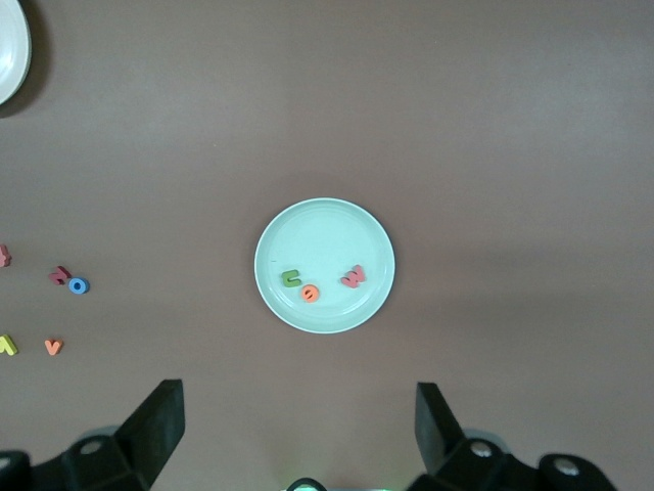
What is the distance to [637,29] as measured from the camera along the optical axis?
1.673 feet

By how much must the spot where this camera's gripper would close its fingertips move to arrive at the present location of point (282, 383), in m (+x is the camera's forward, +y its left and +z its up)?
(0.468, 0.065, -0.158)

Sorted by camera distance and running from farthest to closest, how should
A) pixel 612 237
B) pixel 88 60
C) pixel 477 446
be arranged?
pixel 612 237 > pixel 88 60 > pixel 477 446

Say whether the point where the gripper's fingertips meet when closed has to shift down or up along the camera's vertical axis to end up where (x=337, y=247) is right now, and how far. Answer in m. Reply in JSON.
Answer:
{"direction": "up", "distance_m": 0.060}

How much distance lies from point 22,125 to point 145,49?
0.679ft

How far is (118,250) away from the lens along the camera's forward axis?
0.586 metres

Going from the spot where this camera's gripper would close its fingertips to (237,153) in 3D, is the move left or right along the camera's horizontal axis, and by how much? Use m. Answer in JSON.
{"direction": "left", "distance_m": 0.118}

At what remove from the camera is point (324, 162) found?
553 millimetres

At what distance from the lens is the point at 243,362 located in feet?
2.051

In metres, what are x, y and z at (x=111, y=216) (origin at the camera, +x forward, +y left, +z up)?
(0.575, 0.318, 0.045)

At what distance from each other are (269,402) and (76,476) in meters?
0.580

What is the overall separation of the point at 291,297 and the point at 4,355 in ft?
1.563

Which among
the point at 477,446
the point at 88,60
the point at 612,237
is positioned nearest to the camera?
the point at 477,446

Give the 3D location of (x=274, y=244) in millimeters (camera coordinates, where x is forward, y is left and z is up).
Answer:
(572, 80, 3)

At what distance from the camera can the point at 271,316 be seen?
0.607 metres

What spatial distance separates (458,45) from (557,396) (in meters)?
0.553

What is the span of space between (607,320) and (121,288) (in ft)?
2.444

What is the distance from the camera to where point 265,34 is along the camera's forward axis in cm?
51.7

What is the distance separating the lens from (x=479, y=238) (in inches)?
22.60

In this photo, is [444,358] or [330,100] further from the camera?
[444,358]

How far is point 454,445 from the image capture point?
112 mm

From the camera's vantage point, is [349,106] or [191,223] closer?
[349,106]

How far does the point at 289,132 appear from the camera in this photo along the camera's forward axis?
1.788 feet

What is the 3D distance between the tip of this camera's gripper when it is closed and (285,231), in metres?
0.416

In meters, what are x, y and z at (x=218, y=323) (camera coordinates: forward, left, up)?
(0.611, 0.172, -0.118)

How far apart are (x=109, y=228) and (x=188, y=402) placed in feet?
0.995

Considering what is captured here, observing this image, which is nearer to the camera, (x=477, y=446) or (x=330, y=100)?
(x=477, y=446)
